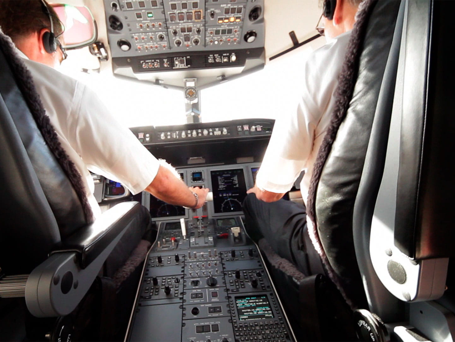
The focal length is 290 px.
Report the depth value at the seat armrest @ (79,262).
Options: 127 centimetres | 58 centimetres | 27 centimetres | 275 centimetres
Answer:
58 centimetres
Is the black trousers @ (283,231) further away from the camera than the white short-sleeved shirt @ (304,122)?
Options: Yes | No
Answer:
Yes
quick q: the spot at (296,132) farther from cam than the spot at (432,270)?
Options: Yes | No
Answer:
Yes
